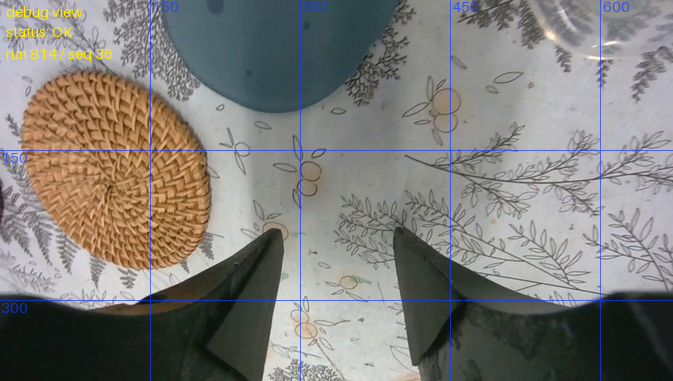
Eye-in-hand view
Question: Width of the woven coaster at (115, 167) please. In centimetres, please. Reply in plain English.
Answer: roughly 9.8 cm

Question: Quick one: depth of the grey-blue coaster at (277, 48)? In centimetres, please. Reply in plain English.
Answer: Maybe 13.0 cm.

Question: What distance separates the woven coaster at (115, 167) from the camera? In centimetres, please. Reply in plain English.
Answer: Roughly 15.9 cm.

